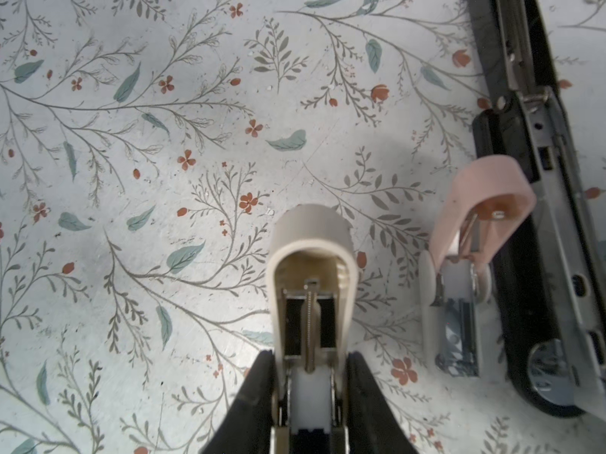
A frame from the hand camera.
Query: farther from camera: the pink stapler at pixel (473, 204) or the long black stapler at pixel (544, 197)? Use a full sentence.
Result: Between the pink stapler at pixel (473, 204) and the long black stapler at pixel (544, 197), the object deeper in the scene is the long black stapler.
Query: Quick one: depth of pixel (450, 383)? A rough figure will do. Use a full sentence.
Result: The z-distance from the camera to pixel (450, 383) is 14 cm.
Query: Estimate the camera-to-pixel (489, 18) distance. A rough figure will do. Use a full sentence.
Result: From the viewpoint of this photo, pixel (489, 18) is 13 cm away.
